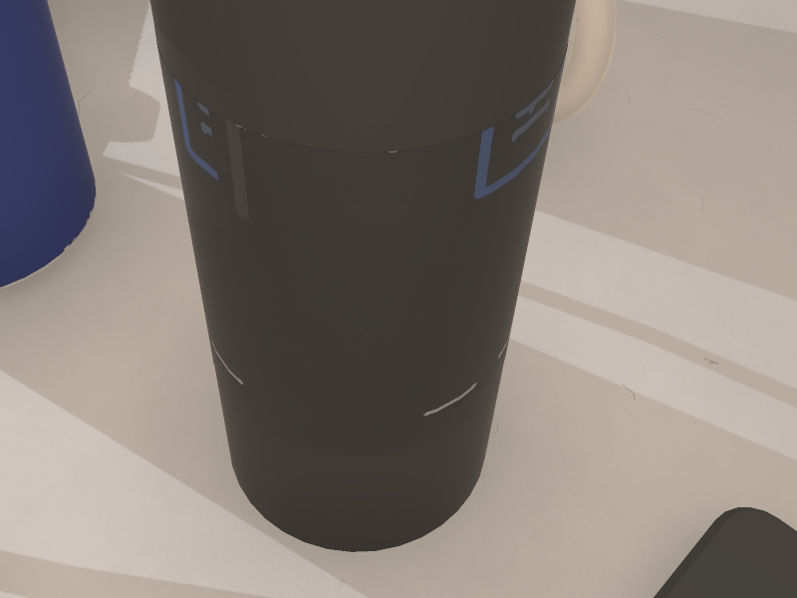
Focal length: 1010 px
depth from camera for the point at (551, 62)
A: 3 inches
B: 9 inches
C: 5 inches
C
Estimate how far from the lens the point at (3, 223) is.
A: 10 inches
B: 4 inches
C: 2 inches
A
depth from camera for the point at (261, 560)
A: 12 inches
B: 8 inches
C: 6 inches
B
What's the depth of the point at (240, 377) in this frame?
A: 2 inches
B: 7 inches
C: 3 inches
B
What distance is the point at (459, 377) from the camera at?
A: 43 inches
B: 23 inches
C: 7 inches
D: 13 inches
C
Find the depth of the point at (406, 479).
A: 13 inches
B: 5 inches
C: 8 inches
C
